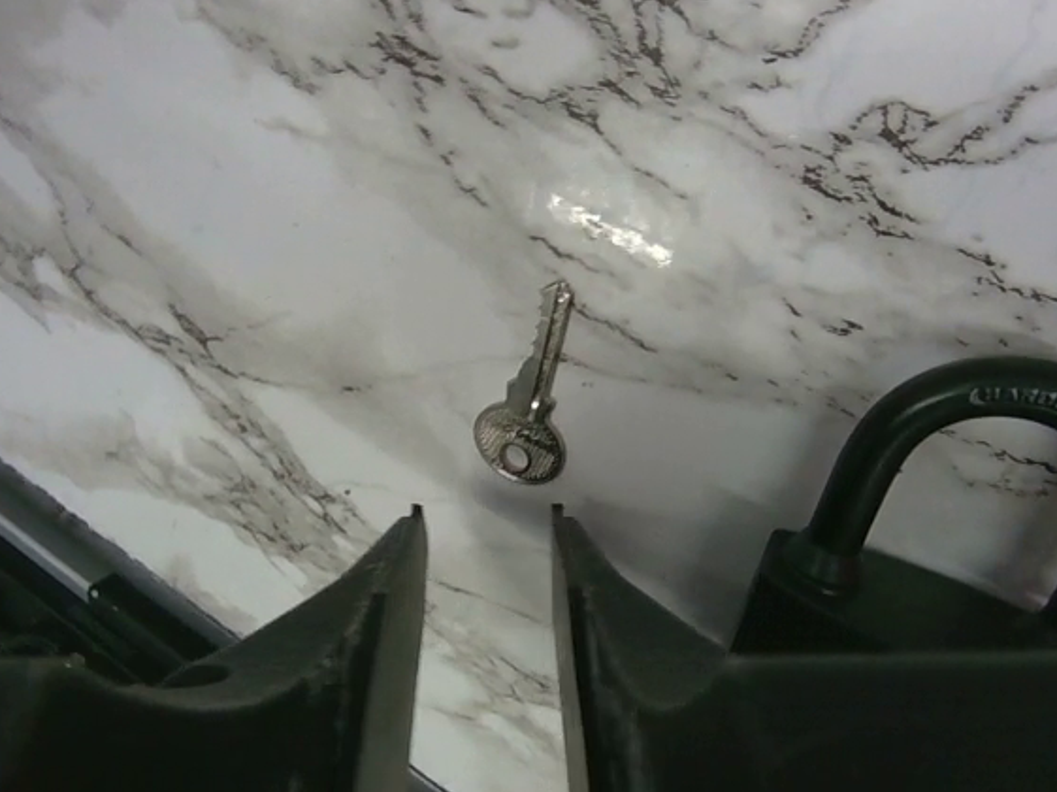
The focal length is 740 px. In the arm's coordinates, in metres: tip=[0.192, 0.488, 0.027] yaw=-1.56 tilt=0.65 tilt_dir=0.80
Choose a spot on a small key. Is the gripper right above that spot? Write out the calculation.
Small key: at (517, 434)
Going straight down, the gripper lands at: (519, 506)
Offset right in the picture ≈ 0.000 m
Offset up in the picture ≈ 0.018 m
Picture right, in the arm's axes = (cos(yaw), sin(yaw)) = (cos(-1.56), sin(-1.56)) = (0.011, -1.000)
Picture up, in the arm's axes = (-sin(yaw), cos(yaw)) = (1.000, 0.011)
Move = offset right × picture right + offset up × picture up = 0.000 × (0.011, -1.000) + 0.018 × (1.000, 0.011) = (0.018, 0.000) m
Target = tip + move = (0.192, 0.488) + (0.018, 0.000) = (0.210, 0.488) m
Distance to move = √(0.018² + 0.000²) = 0.018 m
Lined up (within 0.02 m)? 0.018 < 0.02, so yes
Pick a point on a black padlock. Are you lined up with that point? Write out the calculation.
Black padlock: at (826, 594)
Going straight down, the gripper lands at: (519, 506)
Offset right in the picture ≈ 0.063 m
Offset up in the picture ≈ 0.011 m (measured parallel to the ground, though from here the point appears below the landing spot)
Picture right, in the arm's axes = (cos(yaw), sin(yaw)) = (cos(-1.56), sin(-1.56)) = (0.011, -1.000)
Picture up, in the arm's axes = (-sin(yaw), cos(yaw)) = (1.000, 0.011)
Move = offset right × picture right + offset up × picture up = 0.063 × (0.011, -1.000) + 0.011 × (1.000, 0.011) = (0.012, -0.063) m
Target = tip + move = (0.192, 0.488) + (0.012, -0.063) = (0.204, 0.425) m
Distance to move = √(0.012² + (-0.063)²) = 0.064 m
Lined up (within 0.02 m)? 0.064 ≥ 0.02, so no
